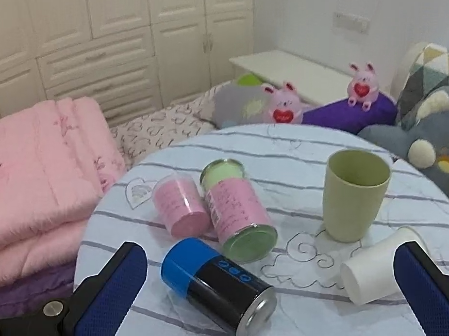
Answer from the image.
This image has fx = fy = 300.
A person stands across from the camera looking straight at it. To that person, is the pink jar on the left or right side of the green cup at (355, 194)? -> Right
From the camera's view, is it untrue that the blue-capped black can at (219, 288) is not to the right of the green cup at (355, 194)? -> No
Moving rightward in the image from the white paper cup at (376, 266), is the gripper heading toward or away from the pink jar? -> Away from
